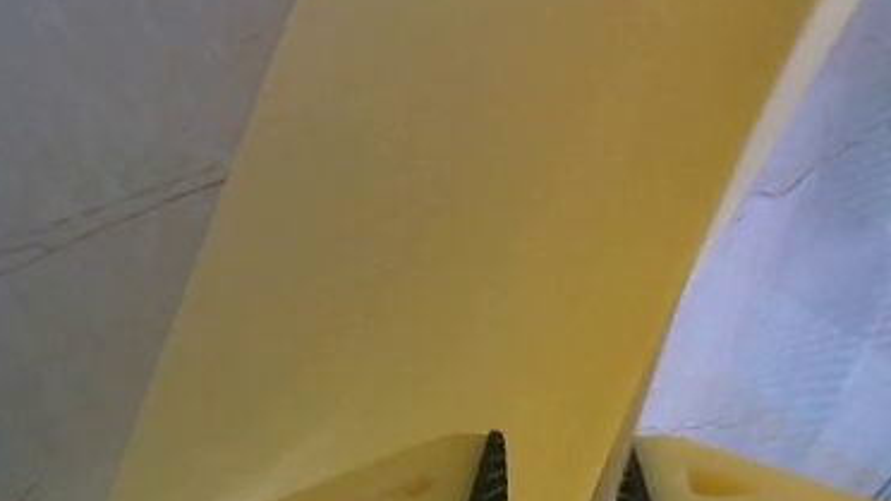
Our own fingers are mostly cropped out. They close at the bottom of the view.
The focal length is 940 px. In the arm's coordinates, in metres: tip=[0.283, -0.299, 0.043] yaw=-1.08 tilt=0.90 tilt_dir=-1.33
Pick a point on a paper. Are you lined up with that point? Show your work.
Paper: at (590, 27)
Going straight down, the gripper lands at: (391, 360)
Gap right in the image ≈ 0.033 m
Gap up in the image ≈ 0.029 m
Image right, in the arm's axes = (cos(yaw), sin(yaw)) = (cos(-1.08), sin(-1.08)) = (0.471, -0.882)
Image up, in the arm's axes = (-sin(yaw), cos(yaw)) = (0.882, 0.471)
Move = gap right · image right + gap up · image up = 0.033 · (0.471, -0.882) + 0.029 · (0.882, 0.471) = (0.041, -0.015) m
Goal = tip + move = (0.283, -0.299) + (0.041, -0.015) = (0.324, -0.314) m
Distance to move = √(0.041² + (-0.015)²) = 0.044 m
Lined up (within 0.02 m)? 0.044 ≥ 0.02, so no
